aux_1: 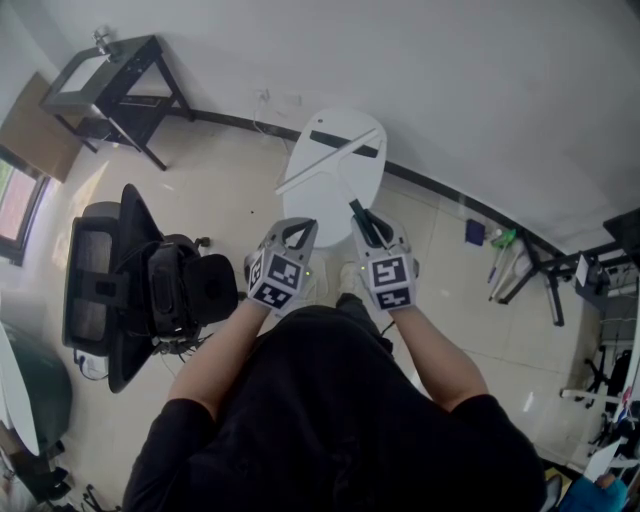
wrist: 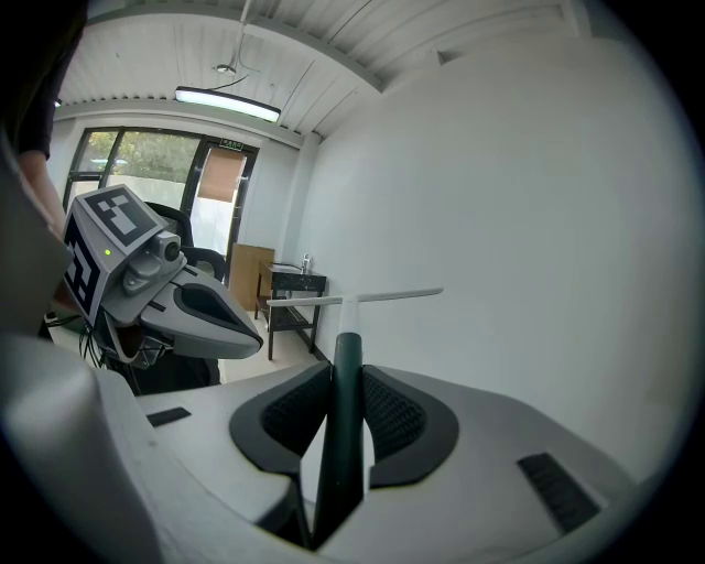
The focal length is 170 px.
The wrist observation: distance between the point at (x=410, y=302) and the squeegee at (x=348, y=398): 82.5 cm.
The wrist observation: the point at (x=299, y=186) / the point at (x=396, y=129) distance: 154.7 cm.
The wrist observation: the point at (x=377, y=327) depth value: 102.9 cm.
